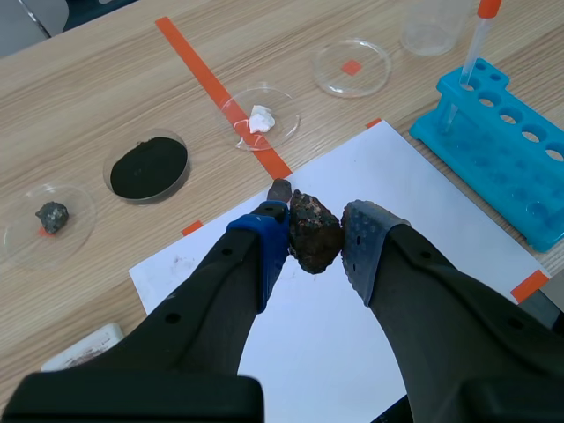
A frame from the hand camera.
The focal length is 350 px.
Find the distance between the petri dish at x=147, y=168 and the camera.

0.360 m

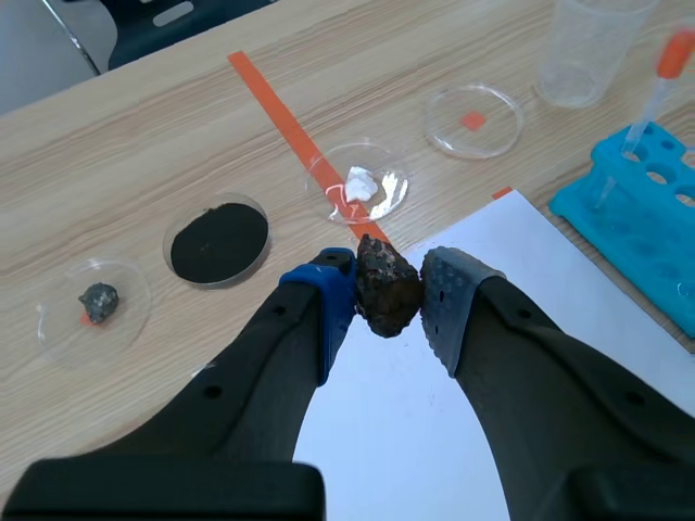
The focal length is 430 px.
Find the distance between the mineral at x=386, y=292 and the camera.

0.139 m

